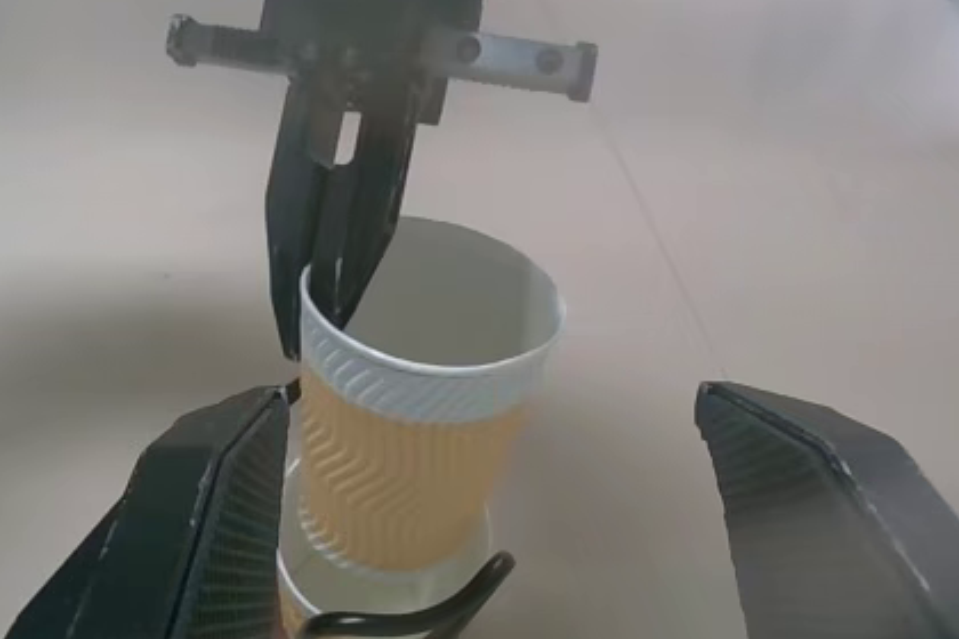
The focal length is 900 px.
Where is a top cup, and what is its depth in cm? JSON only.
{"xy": [416, 393], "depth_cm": 21.4}
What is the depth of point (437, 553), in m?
0.27
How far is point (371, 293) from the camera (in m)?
0.24
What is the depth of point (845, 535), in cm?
7.1
